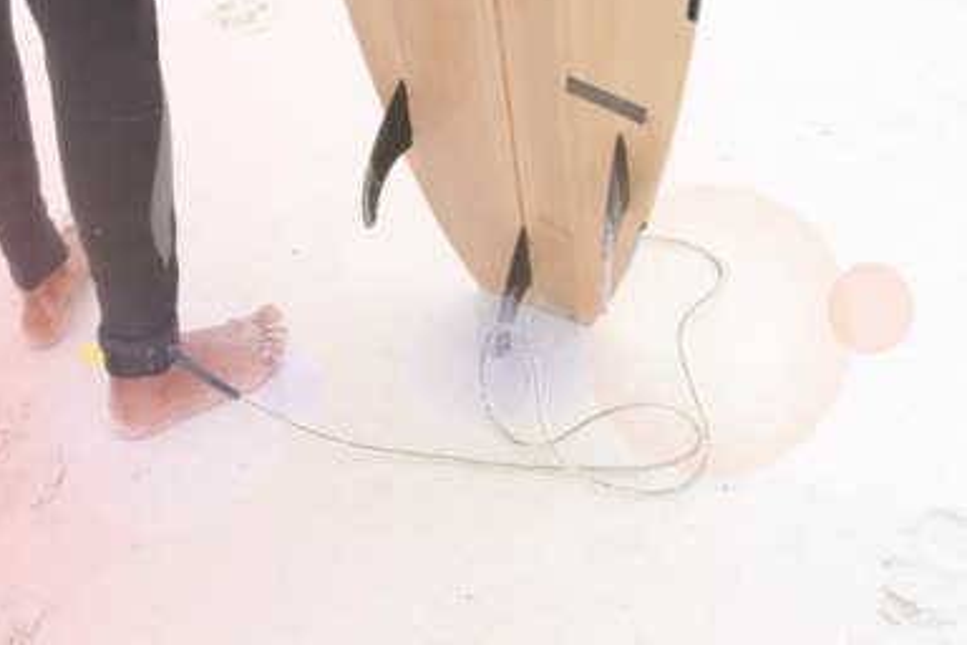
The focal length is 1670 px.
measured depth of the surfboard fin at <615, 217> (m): 1.32
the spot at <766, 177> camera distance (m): 1.57
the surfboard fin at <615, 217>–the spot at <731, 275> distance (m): 0.22
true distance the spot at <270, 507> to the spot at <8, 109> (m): 0.40
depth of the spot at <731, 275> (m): 1.50
